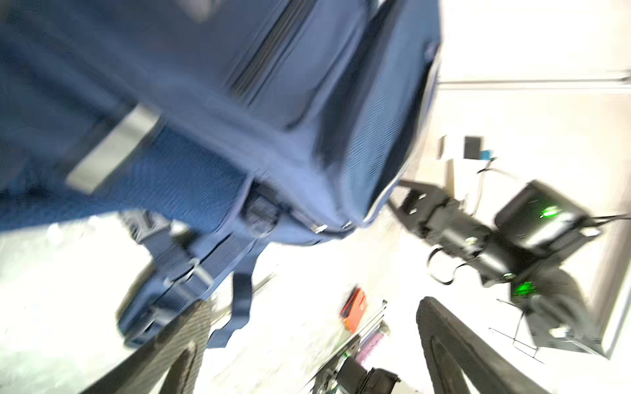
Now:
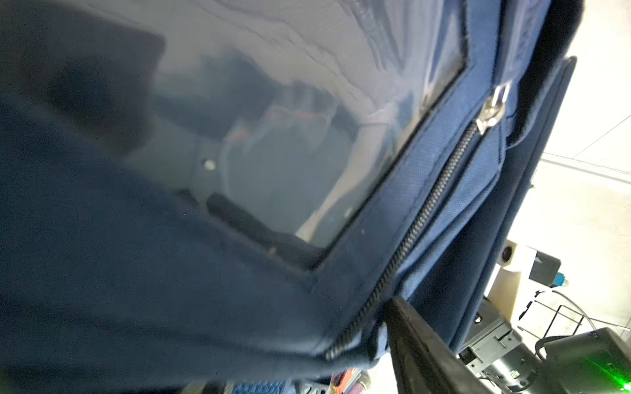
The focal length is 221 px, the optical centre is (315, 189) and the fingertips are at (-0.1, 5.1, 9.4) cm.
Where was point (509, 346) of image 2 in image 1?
[453, 213]
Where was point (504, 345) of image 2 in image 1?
[448, 213]
